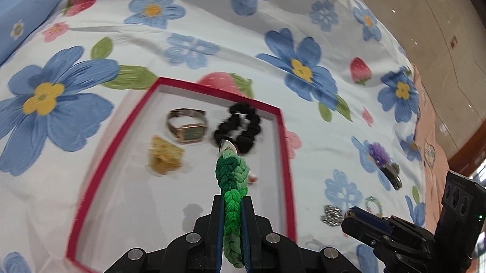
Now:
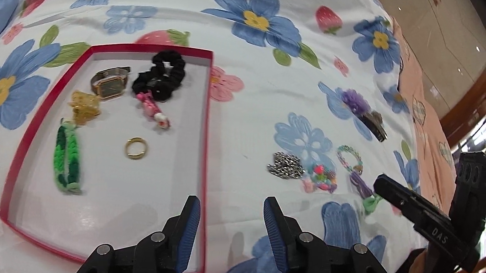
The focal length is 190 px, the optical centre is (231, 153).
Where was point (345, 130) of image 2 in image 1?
[371, 182]
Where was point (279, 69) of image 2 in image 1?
[324, 125]
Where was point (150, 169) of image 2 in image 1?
hidden
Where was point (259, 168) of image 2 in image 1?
[316, 218]
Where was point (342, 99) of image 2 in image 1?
[369, 152]
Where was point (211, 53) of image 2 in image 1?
[279, 110]
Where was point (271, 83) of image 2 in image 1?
[320, 141]
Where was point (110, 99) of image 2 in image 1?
[190, 144]
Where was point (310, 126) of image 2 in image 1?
[347, 180]
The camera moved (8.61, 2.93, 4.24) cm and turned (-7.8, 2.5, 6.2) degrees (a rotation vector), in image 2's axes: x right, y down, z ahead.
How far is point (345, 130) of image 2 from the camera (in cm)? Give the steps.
In image 1: (371, 182)
Lens distortion: too large to triangulate
Depth ≈ 31.3 cm
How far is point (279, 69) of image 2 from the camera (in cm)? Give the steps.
In image 1: (324, 125)
Lens distortion: too large to triangulate
Depth ≈ 33.5 cm
